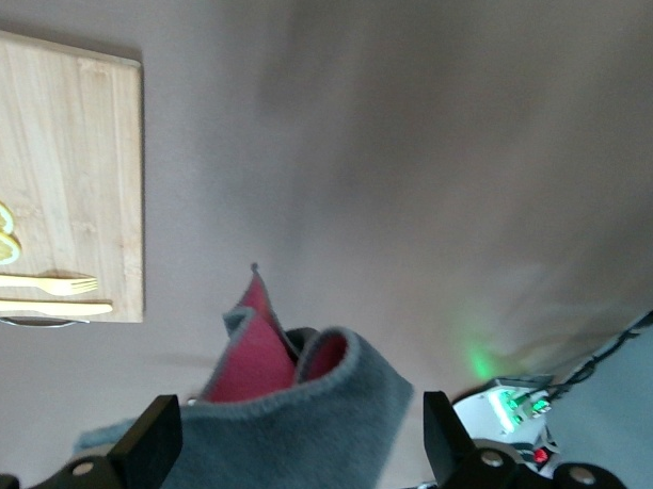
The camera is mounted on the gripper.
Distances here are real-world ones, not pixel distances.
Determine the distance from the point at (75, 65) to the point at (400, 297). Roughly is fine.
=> Approx. 46 cm.
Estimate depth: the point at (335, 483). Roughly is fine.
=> Approx. 16 cm.
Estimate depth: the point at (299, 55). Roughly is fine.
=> Approx. 34 cm.
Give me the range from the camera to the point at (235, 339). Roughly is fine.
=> Approx. 19 cm.
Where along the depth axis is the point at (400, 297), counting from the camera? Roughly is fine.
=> Approx. 59 cm.
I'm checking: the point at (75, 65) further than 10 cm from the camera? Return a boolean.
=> True
